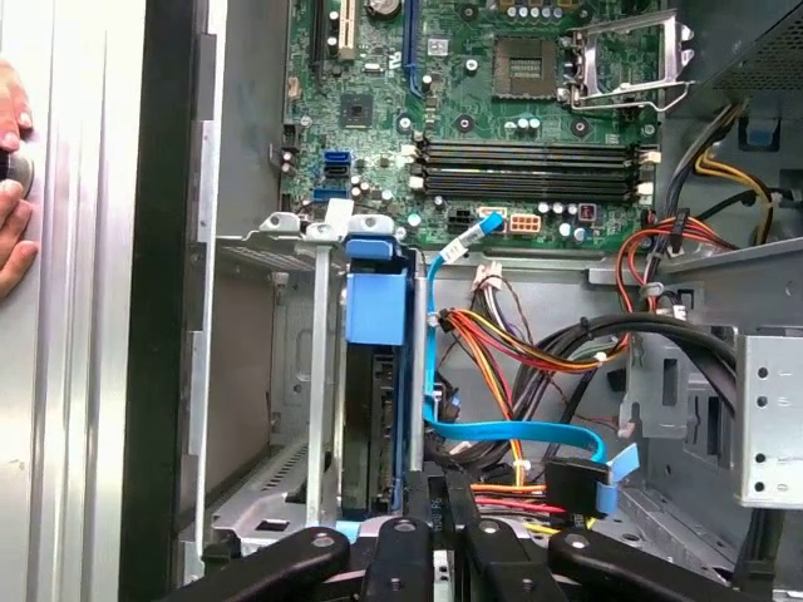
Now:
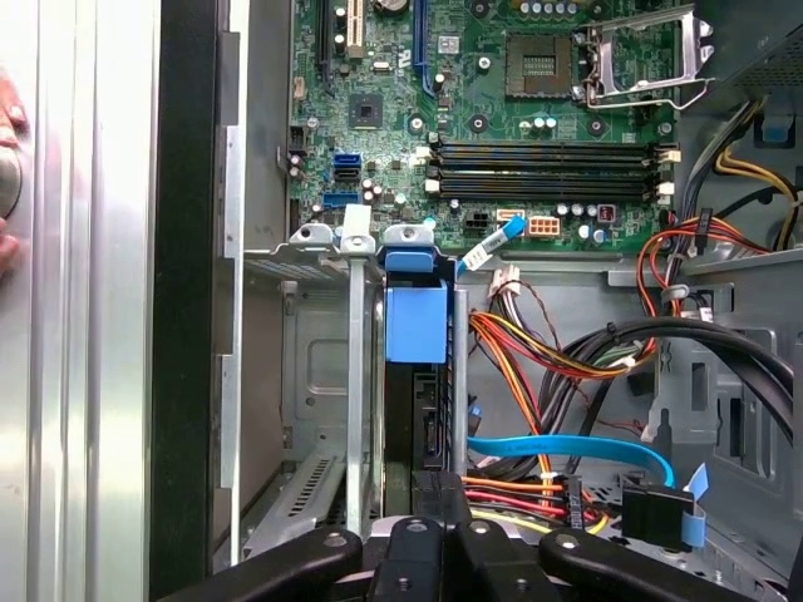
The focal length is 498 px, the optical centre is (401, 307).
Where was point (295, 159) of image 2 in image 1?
[287, 156]
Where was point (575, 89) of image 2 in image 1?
[560, 91]
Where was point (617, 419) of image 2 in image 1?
[596, 414]
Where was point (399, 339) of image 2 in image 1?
[359, 322]
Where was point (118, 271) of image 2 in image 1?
[120, 260]
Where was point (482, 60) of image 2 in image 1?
[469, 63]
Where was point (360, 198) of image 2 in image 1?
[349, 194]
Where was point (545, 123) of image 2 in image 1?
[528, 124]
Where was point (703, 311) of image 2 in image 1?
[676, 309]
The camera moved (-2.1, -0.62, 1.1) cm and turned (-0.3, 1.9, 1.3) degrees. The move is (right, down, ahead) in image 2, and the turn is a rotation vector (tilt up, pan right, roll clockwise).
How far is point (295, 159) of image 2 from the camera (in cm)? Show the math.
Match in image 1: (287, 156)
Lens distortion: small
Without the rotation = (287, 156) rotated by (0.3, -1.9, -1.3) degrees = (266, 155)
Parallax in x = 266 − 295 = -29 px
Pixels from centre = 266 − 401 = -135 px
Depth = (focal length × move right − pixels from centre × move ahead) / parallax = (498 × (-2.1) − (-135) × 1.1) / (-29) = (-1045.8 − (-148.5)) / (-29) = -897.3 / (-29) = 30.9 cm
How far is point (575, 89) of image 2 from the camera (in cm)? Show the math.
Match in image 1: (560, 91)
Lens distortion: small
Without the rotation = (560, 91) rotated by (0.3, -1.9, -1.3) degrees = (537, 87)
Parallax in x = 537 − 575 = -38 px
Pixels from centre = 537 − 401 = 136 px
Depth = (focal length × move right − pixels from centre × move ahead) / parallax = (498 × (-2.1) − 136 × 1.1) / (-38) = (-1045.8 − 149.6) / (-38) = -1195.4 / (-38) = 31.5 cm
